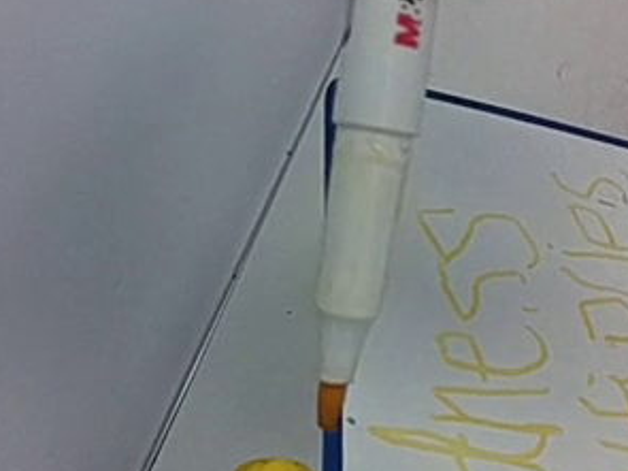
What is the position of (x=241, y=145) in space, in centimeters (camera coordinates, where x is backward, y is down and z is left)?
(-74.7, -9.3, 7.5)

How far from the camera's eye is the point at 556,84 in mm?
522

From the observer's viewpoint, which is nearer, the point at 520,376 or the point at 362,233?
the point at 362,233

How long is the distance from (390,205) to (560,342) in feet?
0.716

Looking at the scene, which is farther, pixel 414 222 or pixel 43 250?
pixel 43 250

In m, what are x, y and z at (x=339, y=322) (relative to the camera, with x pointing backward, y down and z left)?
(-0.080, 0.010, -0.003)

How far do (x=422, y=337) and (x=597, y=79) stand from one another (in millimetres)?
331

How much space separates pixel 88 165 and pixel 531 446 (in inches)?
20.19

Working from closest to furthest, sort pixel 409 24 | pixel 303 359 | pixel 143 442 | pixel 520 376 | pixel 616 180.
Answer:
pixel 409 24 → pixel 520 376 → pixel 616 180 → pixel 303 359 → pixel 143 442

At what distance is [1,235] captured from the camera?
591mm

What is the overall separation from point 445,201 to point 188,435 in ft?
1.339

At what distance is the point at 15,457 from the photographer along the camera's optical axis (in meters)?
0.597

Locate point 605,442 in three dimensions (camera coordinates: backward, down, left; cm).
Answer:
(-24.7, 7.7, -10.8)

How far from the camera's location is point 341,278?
3.10 inches

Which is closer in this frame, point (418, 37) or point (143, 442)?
point (418, 37)

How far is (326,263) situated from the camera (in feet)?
0.261

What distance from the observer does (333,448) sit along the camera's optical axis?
0.221 meters

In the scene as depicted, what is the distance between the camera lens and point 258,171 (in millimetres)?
762

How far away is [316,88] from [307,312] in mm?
314

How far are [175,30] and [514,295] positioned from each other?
20.66 inches

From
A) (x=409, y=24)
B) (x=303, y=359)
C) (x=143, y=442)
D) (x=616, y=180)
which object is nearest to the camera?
(x=409, y=24)

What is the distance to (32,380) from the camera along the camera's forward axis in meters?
0.608

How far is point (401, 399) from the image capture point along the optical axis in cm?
23.7
